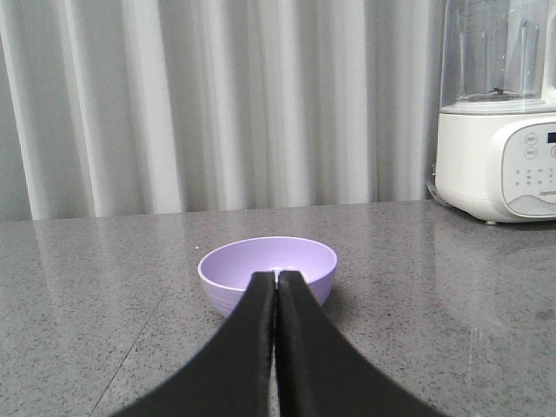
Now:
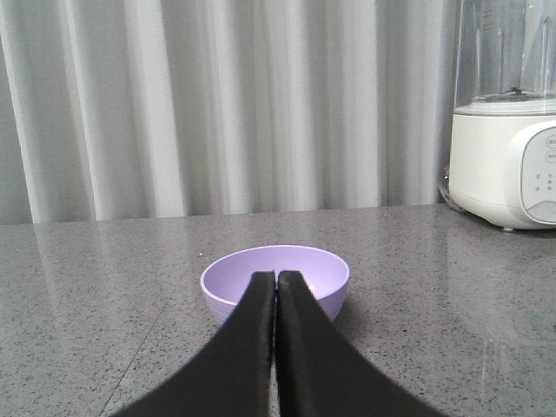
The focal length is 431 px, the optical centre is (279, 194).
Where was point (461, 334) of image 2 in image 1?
[441, 316]
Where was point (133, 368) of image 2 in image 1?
[135, 350]
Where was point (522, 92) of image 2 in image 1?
[504, 92]
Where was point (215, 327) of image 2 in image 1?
[212, 313]
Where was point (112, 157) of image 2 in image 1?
[110, 155]
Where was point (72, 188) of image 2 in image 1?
[71, 186]
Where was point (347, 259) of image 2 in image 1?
[337, 250]
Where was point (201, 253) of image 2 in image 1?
[197, 246]
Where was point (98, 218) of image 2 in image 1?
[97, 214]
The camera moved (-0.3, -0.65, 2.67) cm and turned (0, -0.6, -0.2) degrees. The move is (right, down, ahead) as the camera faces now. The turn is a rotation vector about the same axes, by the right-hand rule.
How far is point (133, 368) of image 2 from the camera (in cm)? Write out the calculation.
In image 1: (135, 350)
Lens distortion: small
With the camera's turn undone = (135, 350) rotated by (0, 0.6, 0.2) degrees = (139, 349)
Parallax in y = 349 - 368 = -19 px
Pixels from centre = 349 - 194 = 155 px
Depth = (focal length * move down - pixels from centre * move ahead) / parallax = (431 * (-0.65) - 155 * 2.67) / (-19) = (-280.15 - 413.85) / (-19) = -694 / (-19) = 36.5 cm
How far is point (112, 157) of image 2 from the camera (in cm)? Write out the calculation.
In image 1: (110, 155)
Lens distortion: small
With the camera's turn undone = (110, 155) rotated by (0, 0.6, 0.2) degrees = (115, 155)
Parallax in x = 115 - 112 = 3 px, too small to triangulate
Estimated depth ~ 81.3 cm
